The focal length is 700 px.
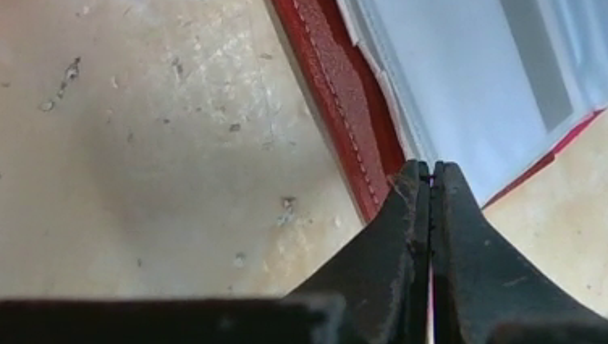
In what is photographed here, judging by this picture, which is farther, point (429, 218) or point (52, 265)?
point (52, 265)

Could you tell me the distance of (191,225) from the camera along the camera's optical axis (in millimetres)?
152

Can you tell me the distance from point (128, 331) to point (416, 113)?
14.1cm

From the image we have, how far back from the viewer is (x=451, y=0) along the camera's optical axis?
17.2cm

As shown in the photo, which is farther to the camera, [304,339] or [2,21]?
[2,21]

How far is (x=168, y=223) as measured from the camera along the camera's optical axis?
150mm

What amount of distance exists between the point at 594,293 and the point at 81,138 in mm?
159

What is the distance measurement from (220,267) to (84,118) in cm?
4.2

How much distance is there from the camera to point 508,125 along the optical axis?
0.184 meters

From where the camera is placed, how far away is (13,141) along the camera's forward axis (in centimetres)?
13.5

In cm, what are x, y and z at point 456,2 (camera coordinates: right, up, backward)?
(3.9, 4.3, -17.2)

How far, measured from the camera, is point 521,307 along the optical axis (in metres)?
0.076

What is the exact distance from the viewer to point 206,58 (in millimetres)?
148

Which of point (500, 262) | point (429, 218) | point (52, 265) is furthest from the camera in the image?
point (52, 265)

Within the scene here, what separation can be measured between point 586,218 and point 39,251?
0.151 metres

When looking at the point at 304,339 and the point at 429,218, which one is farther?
the point at 429,218

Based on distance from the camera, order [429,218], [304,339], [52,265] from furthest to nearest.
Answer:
[52,265]
[429,218]
[304,339]

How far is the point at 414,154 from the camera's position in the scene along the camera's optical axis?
0.172m

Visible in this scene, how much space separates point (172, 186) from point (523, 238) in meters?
0.102

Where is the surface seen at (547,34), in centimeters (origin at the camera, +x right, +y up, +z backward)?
(6.8, 3.8, -18.6)

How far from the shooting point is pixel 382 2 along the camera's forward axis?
0.164 metres

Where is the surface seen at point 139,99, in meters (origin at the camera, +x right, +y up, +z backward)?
(-0.031, 0.015, -0.144)

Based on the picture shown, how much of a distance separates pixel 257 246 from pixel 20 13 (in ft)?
0.216
